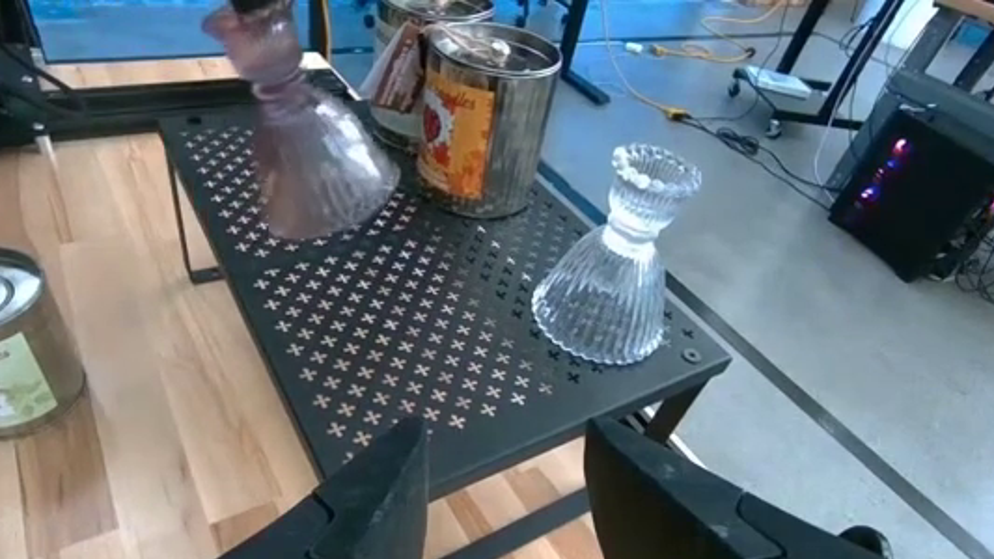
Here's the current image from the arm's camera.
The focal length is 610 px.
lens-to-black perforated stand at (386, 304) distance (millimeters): 300
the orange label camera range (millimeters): 323
